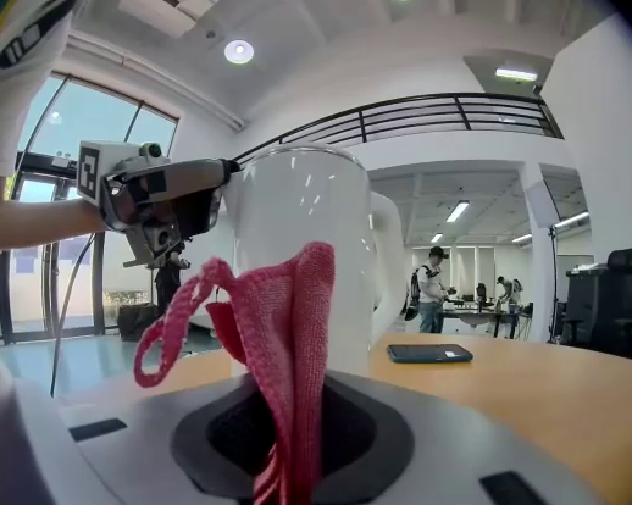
In terms of distance from the camera, does the dark phone @ 430,354 exceed the spot at 239,150? (yes/no)
Answer:
No
In terms of distance from the camera, does the spot at 452,153 exceed the spot at 442,190? (yes/no)
Answer:
No
In terms of distance from the camera, does the spot at 147,282 exceed the spot at 464,329? (yes/no)
Answer:
Yes
In terms of distance from the camera, does the spot at 223,116 exceed the spot at 453,189? (yes/no)
Answer:
Yes
need distance the spot at 239,150 to the spot at 453,189
Measure in m. Answer in a sentence.
Answer:
It's about 4.85 m.
Roughly how far is the dark phone @ 430,354 from the spot at 223,116 in the actual scene in m? Answer in a sentence.
Answer:
That's roughly 5.82 m.
